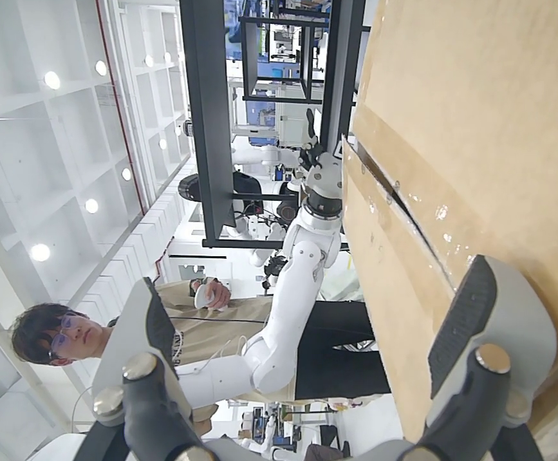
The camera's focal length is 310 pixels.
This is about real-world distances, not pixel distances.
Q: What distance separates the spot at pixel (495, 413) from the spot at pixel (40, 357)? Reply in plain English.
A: Around 110.6 cm, point to point.
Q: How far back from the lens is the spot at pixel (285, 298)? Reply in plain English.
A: About 60.3 cm from the camera.
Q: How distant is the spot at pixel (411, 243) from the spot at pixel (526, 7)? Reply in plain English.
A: Estimated: 12.0 cm.
